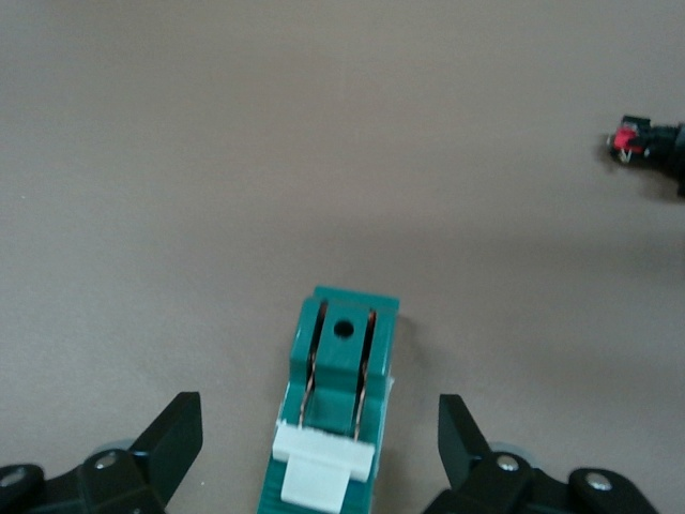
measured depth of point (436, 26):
35cm
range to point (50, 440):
20cm
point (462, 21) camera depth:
36cm
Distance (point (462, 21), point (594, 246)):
23cm
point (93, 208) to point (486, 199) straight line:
26cm
